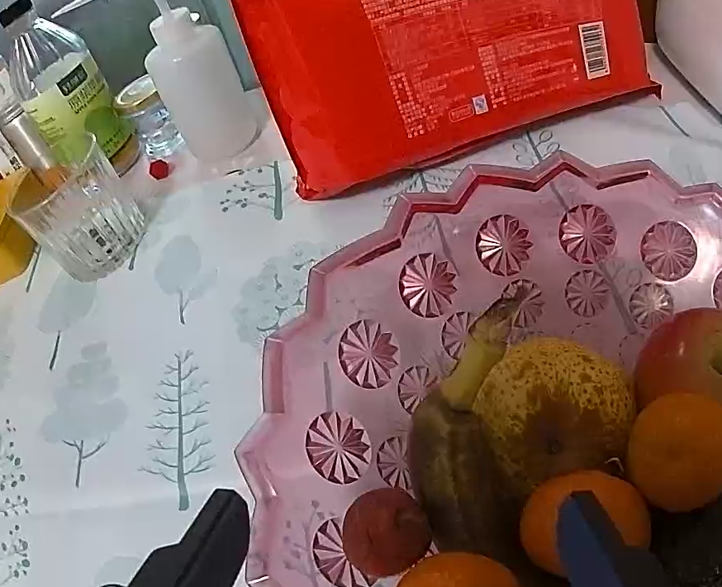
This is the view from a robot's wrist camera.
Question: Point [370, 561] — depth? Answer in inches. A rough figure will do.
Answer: 6in

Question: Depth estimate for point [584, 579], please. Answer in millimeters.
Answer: 85mm

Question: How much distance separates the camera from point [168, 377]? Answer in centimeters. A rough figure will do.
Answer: 28cm

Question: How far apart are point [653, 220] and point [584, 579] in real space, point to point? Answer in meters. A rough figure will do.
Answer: 0.19m

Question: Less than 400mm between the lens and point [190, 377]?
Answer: yes

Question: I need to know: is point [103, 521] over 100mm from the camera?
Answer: yes

